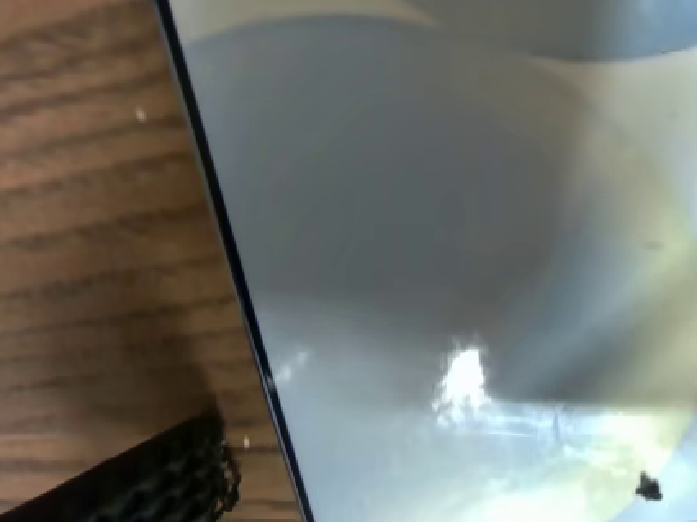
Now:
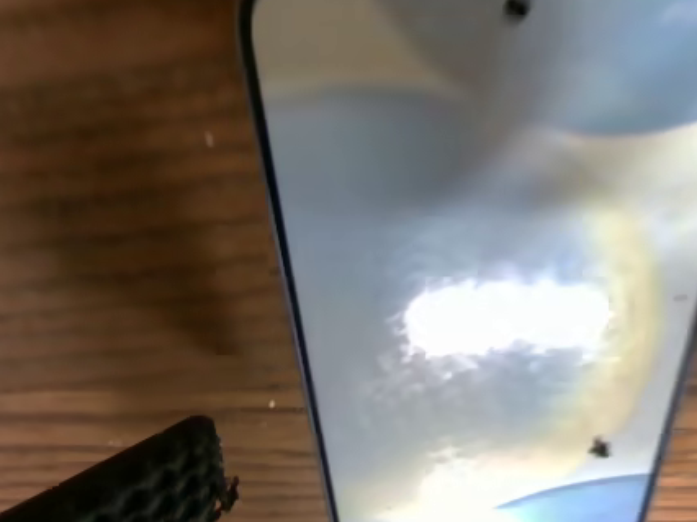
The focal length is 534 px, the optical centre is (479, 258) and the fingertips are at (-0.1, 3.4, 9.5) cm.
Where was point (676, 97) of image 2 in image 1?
out of view
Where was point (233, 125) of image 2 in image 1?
[164, 91]
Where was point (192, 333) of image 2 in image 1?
[142, 356]
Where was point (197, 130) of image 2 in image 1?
[125, 102]
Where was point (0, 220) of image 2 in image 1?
out of view
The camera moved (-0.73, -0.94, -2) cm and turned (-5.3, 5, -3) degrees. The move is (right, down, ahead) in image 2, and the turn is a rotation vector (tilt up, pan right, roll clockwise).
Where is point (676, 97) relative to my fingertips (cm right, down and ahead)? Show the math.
Same point in image 1: out of view, so can't triangulate
Depth by eye: about 8.4 cm
Right of the camera = (x - centre x) * depth / focal length = (676 - 479) * 8.4 / 534 = 3.1 cm
Down from the camera = (y - centre y) * depth / focal length = (97 - 258) * 8.4 / 534 = -2.5 cm
From the fingertips = (right, down, depth) - fingertips = (3.1, -2.5, 8.4) - (-0.1, 3.4, 9.5) = (3.2, -5.9, -1.1) cm
Is that point where the fingertips would close? no
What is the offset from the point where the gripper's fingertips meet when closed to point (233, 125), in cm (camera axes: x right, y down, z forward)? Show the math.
Same point in image 1: (164, 91)
Lens distortion: small
Corrected for the turn = (164, 91) rotated by (5.3, -5, 3) degrees = (96, 4)
Parallax in x = 96 - 233 = -137 px
Pixels from centre = 96 - 479 = -383 px
Depth = (focal length * move right - pixels from centre * move ahead) / parallax = (534 * (-0.73) - (-383) * (-2)) / (-137) = (-389.82 - 766) / (-137) = -1155.82 / (-137) = 8.4 cm
Right of the camera = (x - centre x) * depth / focal length = (233 - 479) * 8.4 / 534 = -3.9 cm
Down from the camera = (y - centre y) * depth / focal length = (125 - 258) * 8.4 / 534 = -2.1 cm
From the fingertips = (right, down, depth) - fingertips = (-3.9, -2.1, 8.4) - (-0.1, 3.4, 9.5) = (-3.8, -5.5, -1.1) cm
Is that point where the fingertips would close? no
